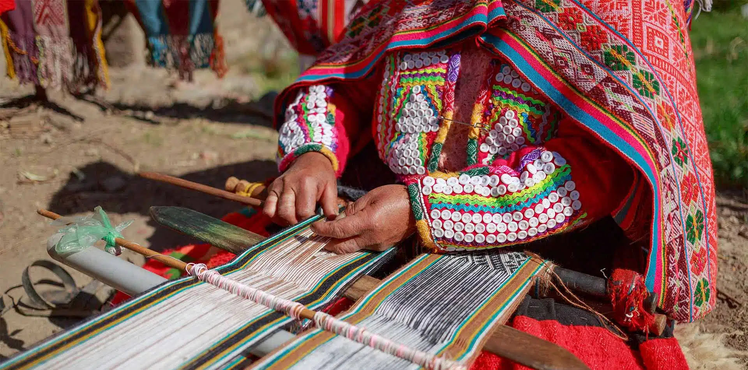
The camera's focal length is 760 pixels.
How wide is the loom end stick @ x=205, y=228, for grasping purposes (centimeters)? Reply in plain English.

The loom end stick @ x=205, y=228 is approximately 3.4 centimeters in width.

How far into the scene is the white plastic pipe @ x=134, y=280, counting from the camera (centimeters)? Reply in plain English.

The range from the camera to the white plastic pipe @ x=134, y=280 is 81.8 centimeters.

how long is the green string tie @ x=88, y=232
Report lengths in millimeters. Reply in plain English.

The overall length of the green string tie @ x=88, y=232 works out to 88 millimeters.

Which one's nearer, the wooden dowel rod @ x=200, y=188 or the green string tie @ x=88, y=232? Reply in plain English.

Of the wooden dowel rod @ x=200, y=188 and the green string tie @ x=88, y=232, the camera is closer to the green string tie.

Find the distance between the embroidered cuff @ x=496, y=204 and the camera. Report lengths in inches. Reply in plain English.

The embroidered cuff @ x=496, y=204 sits 35.2 inches from the camera.

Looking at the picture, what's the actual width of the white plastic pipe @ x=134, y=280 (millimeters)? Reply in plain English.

From the image, the width of the white plastic pipe @ x=134, y=280 is estimated at 32 millimeters.

